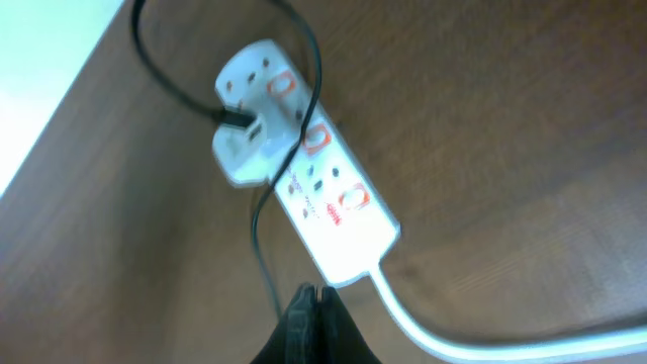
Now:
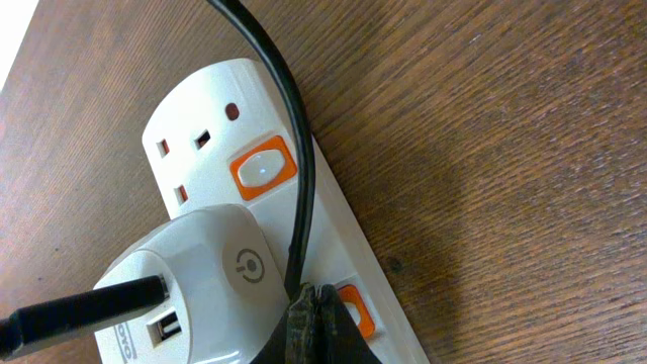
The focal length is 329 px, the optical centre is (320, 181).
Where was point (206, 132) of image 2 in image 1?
[253, 73]
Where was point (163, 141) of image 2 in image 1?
[228, 81]
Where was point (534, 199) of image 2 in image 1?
[387, 85]
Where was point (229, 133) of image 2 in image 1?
[265, 72]
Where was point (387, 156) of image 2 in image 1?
[333, 79]
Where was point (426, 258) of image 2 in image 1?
[352, 118]
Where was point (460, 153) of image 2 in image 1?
[361, 73]
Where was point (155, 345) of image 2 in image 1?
[248, 143]
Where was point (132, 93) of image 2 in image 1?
[190, 70]
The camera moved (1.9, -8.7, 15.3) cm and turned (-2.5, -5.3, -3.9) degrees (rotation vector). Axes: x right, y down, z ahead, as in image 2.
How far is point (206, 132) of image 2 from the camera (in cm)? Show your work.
Match in image 1: (253, 73)
Lens distortion: small
Without the rotation = (253, 73) rotated by (2.5, 5.3, 3.9) degrees = (291, 55)
Disparity in x = 291 - 206 = 85 px
Pixels from centre = 291 - 320 = -29 px
Depth = (focal length * move right - pixels from centre * move ahead) / disparity = (329 * 1.9 - (-29) * 15.3) / 85 = (625.1 - (-443.7)) / 85 = 1068.8 / 85 = 12.6 cm
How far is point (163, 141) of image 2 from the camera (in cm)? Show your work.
Match in image 1: (228, 81)
Lens distortion: small
Without the rotation = (228, 81) rotated by (2.5, 5.3, 3.9) degrees = (266, 62)
Disparity in x = 266 - 163 = 103 px
Pixels from centre = 266 - 320 = -54 px
Depth = (focal length * move right - pixels from centre * move ahead) / disparity = (329 * 1.9 - (-54) * 15.3) / 103 = (625.1 - (-826.2)) / 103 = 1451.3 / 103 = 14.1 cm
